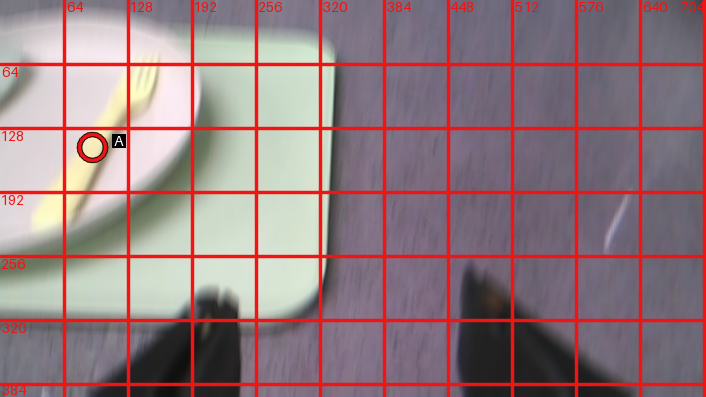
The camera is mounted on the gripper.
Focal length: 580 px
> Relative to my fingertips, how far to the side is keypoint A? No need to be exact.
Left by 17 cm
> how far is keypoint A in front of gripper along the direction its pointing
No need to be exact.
27 cm
